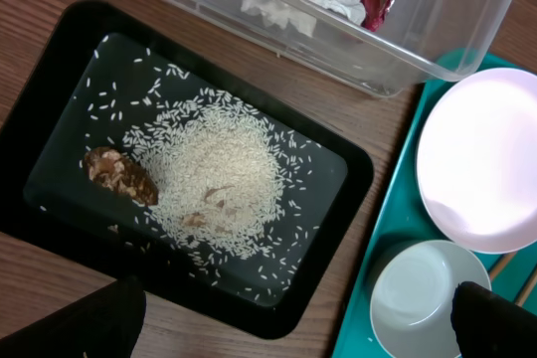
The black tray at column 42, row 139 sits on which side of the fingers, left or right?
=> To bring the tool in line with the black tray at column 42, row 139, nudge it left.
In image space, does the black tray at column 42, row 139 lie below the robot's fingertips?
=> No.
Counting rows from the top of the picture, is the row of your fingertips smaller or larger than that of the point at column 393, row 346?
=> The row number is smaller for the fingertips.
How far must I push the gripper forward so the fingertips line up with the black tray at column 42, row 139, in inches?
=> The along-axis distance from the fingertips to the black tray at column 42, row 139 works out to 7.1in.
